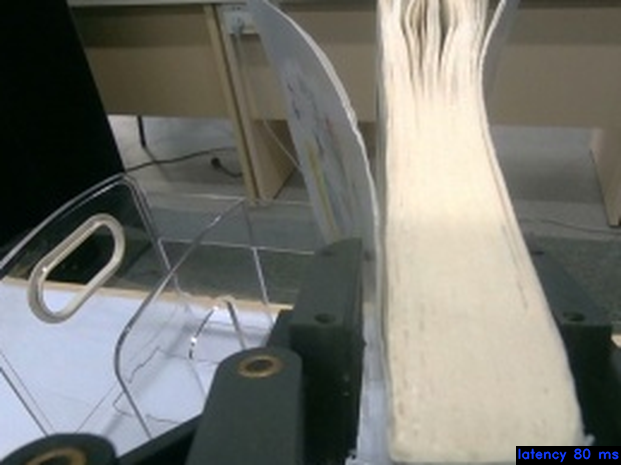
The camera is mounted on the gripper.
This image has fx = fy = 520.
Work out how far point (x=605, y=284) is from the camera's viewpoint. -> Close to 1.33 metres.
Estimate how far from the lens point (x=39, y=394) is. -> Depth: 0.32 metres.
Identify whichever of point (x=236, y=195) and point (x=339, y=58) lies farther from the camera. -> Point (x=236, y=195) is deeper.
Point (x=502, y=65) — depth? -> That's 1.35 metres.
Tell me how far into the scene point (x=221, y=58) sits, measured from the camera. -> Roughly 1.59 metres.
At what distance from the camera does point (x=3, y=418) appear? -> Its depth is about 0.40 metres.
